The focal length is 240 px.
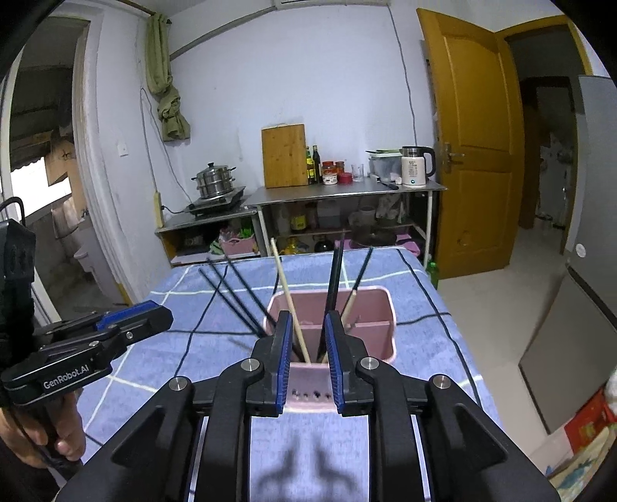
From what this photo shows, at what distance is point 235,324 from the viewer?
45.8cm

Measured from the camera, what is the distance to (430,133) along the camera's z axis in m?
1.400

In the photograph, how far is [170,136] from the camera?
4.560ft

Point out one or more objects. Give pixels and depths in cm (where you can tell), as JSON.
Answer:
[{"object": "chopsticks", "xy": [334, 294]}, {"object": "pink holder", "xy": [380, 309], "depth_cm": 29.1}]

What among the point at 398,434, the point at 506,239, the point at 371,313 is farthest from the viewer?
the point at 506,239

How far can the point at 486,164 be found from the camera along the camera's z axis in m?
1.140

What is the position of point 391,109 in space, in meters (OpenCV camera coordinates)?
(0.597, -1.054, 1.350)

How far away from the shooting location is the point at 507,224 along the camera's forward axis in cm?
132.7

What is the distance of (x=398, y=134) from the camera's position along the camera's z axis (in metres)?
1.434

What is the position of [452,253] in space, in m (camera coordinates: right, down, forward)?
(1.030, -0.049, 1.451)

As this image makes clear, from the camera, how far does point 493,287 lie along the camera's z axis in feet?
4.410

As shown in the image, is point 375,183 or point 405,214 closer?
point 375,183

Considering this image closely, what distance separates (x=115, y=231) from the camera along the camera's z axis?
102.2 centimetres

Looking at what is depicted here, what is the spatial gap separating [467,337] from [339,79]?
1.820m

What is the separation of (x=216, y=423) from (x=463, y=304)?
1631mm

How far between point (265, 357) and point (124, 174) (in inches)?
59.58

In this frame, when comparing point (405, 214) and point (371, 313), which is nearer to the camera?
point (371, 313)

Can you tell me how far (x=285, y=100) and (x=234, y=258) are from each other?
44.71 inches
